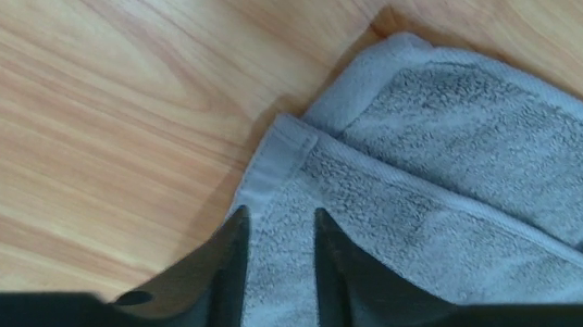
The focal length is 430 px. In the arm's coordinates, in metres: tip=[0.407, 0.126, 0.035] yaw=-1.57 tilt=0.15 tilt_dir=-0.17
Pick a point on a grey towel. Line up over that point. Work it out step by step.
Grey towel: pixel (532, 161)
Where the gripper would land: (280, 189)
Gap right in the picture ≈ 0.093 m
Gap up in the picture ≈ 0.011 m
Picture right, in the arm's axes = (cos(yaw), sin(yaw)) = (cos(-1.57), sin(-1.57)) = (0.001, -1.000)
Picture up, in the arm's axes = (-sin(yaw), cos(yaw)) = (1.000, 0.001)
Move = gap right × picture right + gap up × picture up = 0.093 × (0.001, -1.000) + 0.011 × (1.000, 0.001) = (0.011, -0.093) m
Goal = tip + move = (0.407, 0.126) + (0.011, -0.093) = (0.418, 0.033) m
Distance to move = √(0.011² + (-0.093)²) = 0.094 m
Lined up already (within 0.02 m)? 0.094 ≥ 0.02, so no
